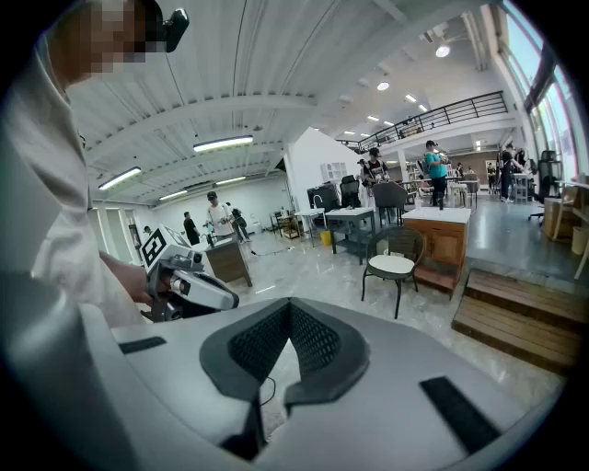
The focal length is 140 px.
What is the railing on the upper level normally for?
It keeps people from falling off the edge.
the depth at the spot at <393, 266> (feet)? Number only.
3.5
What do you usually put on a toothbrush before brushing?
Toothpaste
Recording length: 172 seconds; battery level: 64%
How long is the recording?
The recording is 172 seconds long.
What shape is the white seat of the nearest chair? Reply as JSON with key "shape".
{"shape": "round"}
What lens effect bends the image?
Fisheye distortion
